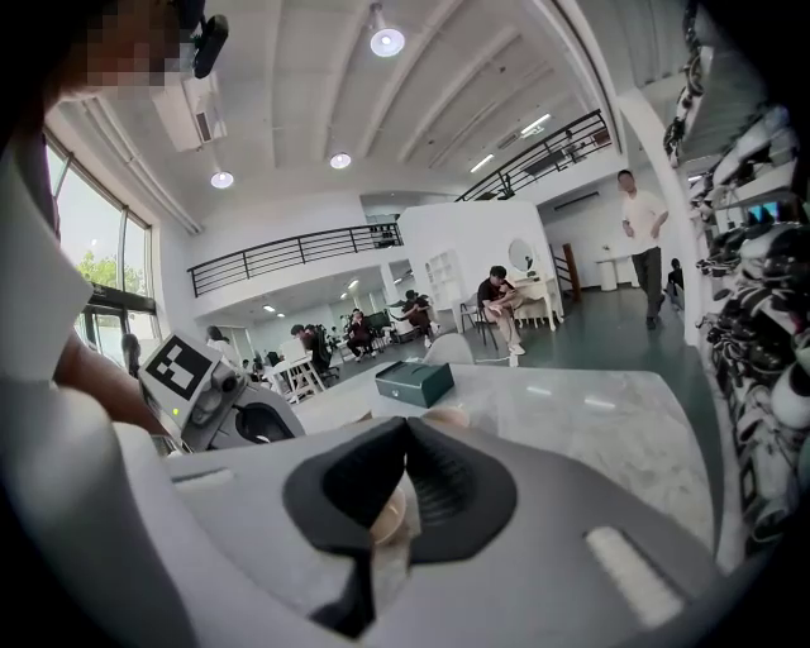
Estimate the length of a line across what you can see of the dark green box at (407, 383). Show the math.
True size ≈ 28.0 cm
Edge pixels: (374, 380), (453, 387)
Size in pixels = √((453 - 374)² + (387 - 380)²) = 79 px
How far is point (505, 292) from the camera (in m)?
2.579
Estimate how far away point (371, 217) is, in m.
6.328
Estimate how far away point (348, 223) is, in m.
5.340
